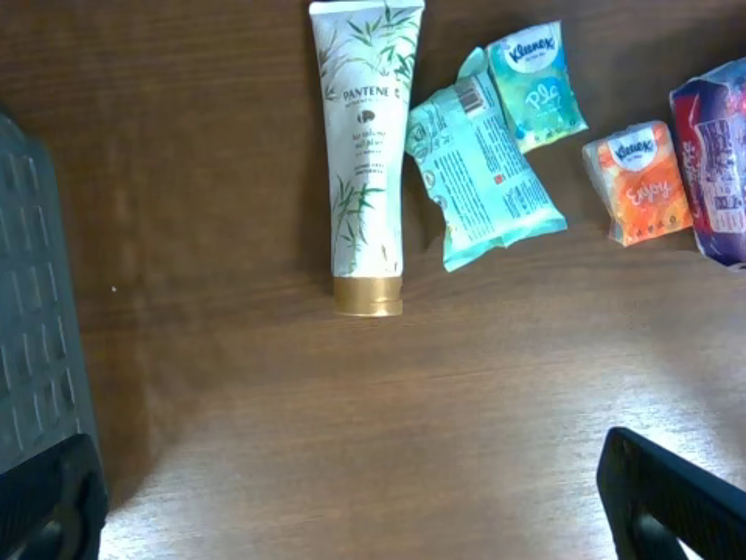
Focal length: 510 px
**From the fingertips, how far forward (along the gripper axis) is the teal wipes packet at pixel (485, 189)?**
Approx. 25.0 cm.

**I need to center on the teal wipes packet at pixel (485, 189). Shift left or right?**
Pretty sure it's right.

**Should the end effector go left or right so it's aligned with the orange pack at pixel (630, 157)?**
Right for the orange pack at pixel (630, 157).

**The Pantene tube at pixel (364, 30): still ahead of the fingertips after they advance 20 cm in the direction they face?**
Yes.

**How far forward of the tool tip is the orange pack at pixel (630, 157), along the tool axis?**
Roughly 26.9 cm ahead of the tips.

